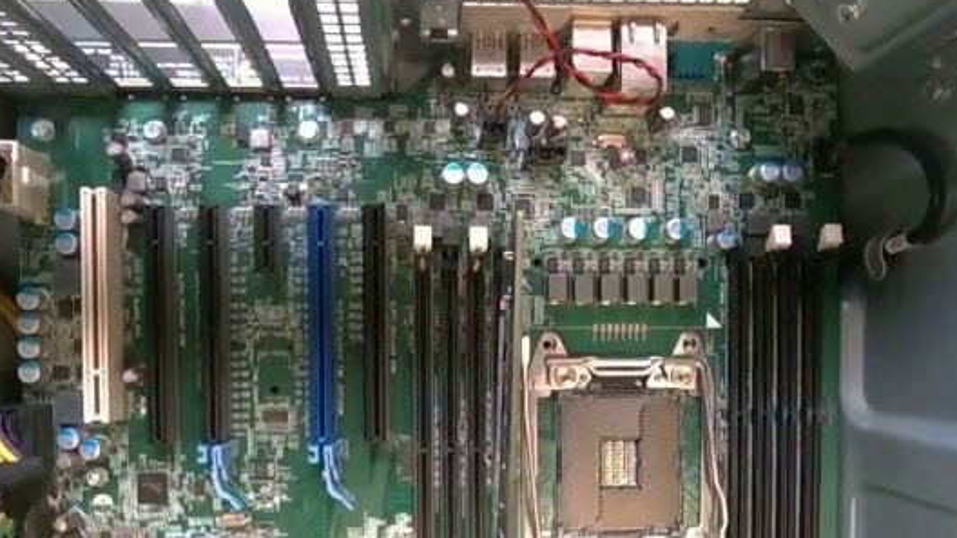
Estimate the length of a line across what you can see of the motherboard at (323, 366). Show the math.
Physical size ≈ 31.5 cm
Edge pixels: (19, 373), (833, 355)
Size in the image = √((833 - 19)² + (373 - 355)²) = 814 px
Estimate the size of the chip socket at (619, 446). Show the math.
Physical size ≈ 5.6 cm
Edge pixels: (619, 395), (619, 537)
Size in the image = 537 - 395 = 142 px
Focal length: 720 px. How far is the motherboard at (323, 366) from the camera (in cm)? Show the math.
Distance from the camera = focal length × physical size / size in the image = 720 × 31.5 / 814 = 27.9 cm
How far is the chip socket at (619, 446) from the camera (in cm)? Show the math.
Distance from the camera = focal length × physical size / size in the image = 720 × 5.6 / 142 = 28.4 cm
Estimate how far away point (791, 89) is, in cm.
28.5
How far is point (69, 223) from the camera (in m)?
0.263
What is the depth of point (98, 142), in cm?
27.0
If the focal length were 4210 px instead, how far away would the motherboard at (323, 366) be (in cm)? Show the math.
Distance from the camera = focal length × physical size / size in the image = 4210 × 31.5 / 814 = 162.9 cm
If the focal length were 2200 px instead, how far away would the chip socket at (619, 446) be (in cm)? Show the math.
Distance from the camera = focal length × physical size / size in the image = 2200 × 5.6 / 142 = 86.8 cm
